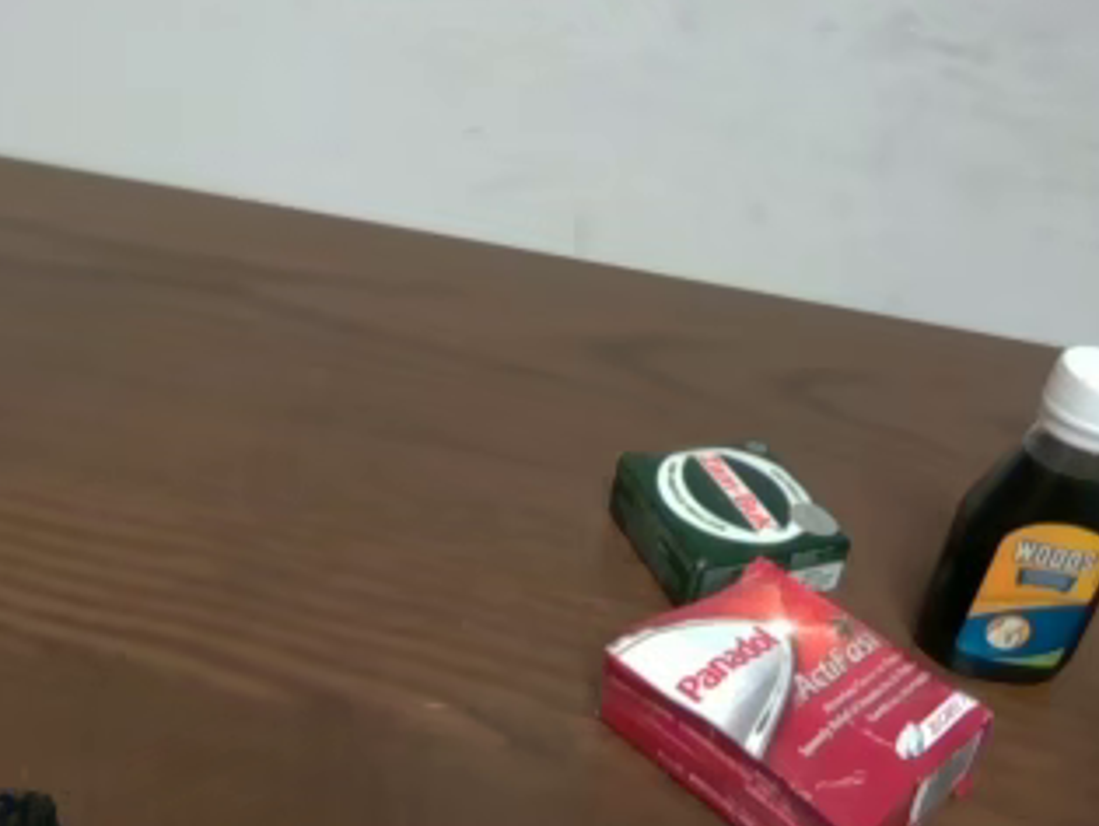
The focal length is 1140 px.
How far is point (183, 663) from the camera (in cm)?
32.9
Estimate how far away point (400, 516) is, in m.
0.41
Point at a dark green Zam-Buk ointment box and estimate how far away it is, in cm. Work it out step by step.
Location: (719, 512)
Opposite edges: (626, 530), (832, 517)
Size in the image = √((832 − 626)² + (530 − 517)²) = 206 px
Real size ≈ 7.2 cm
Depth = focal length × real size ÷ size in the image = 1140 × 7.2 ÷ 206 = 39.8 cm
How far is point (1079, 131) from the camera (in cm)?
54.7
